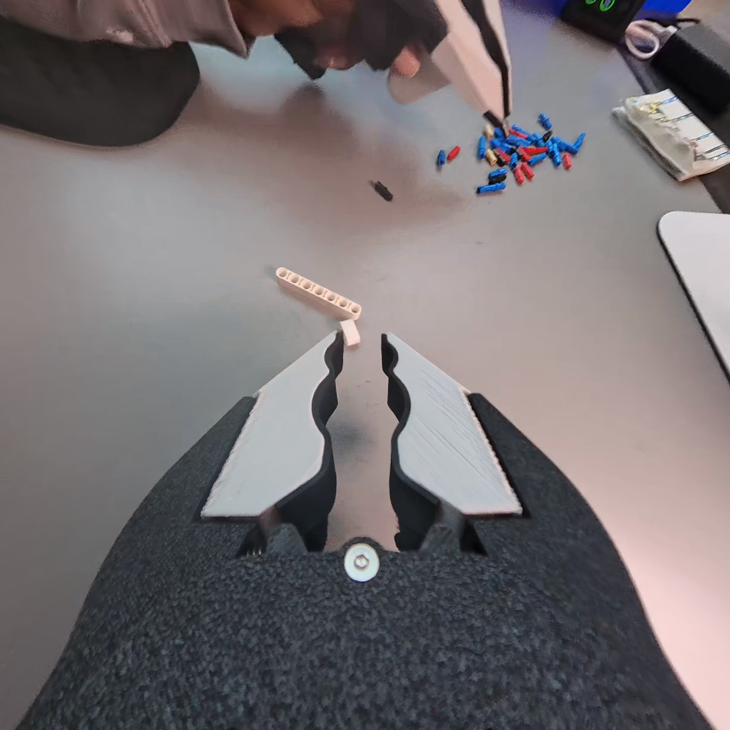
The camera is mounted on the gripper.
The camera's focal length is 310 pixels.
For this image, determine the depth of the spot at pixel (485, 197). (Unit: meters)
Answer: ~0.243 meters.
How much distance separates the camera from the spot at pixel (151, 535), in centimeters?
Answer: ~5.9 centimeters.
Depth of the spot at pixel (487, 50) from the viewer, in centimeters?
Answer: ~18.9 centimeters.
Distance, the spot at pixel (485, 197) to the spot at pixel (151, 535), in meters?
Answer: ~0.283 meters.
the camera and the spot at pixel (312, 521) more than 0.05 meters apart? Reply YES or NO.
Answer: YES.
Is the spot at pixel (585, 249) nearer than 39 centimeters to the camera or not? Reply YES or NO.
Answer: YES.
